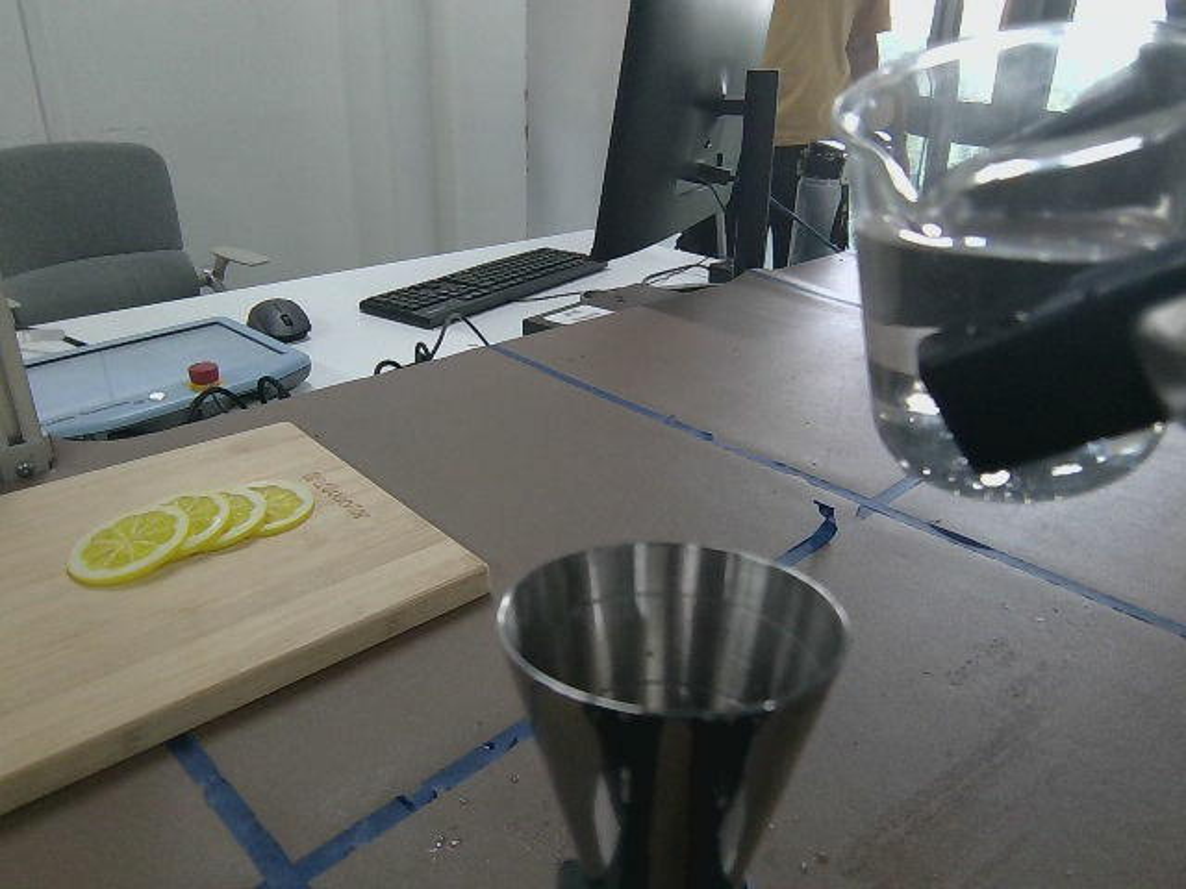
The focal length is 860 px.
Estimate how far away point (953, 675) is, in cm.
40.3
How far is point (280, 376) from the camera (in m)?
0.93
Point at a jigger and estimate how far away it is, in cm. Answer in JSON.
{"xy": [677, 665], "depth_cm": 14.5}
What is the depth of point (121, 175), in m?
1.94
